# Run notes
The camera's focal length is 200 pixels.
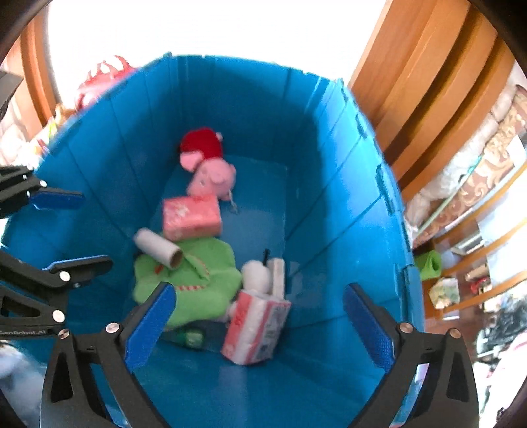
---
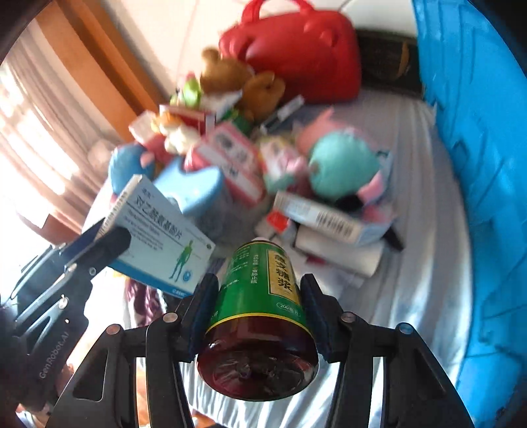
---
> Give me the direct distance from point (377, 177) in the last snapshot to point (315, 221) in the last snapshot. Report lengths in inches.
roughly 3.4in
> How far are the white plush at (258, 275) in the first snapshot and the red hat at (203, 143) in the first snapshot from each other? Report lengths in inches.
roughly 13.0in
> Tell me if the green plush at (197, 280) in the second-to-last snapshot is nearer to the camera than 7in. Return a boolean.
false
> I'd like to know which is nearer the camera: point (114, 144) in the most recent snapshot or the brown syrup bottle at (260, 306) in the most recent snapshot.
the brown syrup bottle at (260, 306) in the most recent snapshot
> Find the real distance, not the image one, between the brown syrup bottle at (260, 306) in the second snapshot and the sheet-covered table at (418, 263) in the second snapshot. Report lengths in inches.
roughly 8.6in
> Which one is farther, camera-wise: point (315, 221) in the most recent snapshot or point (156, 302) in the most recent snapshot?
point (156, 302) in the most recent snapshot
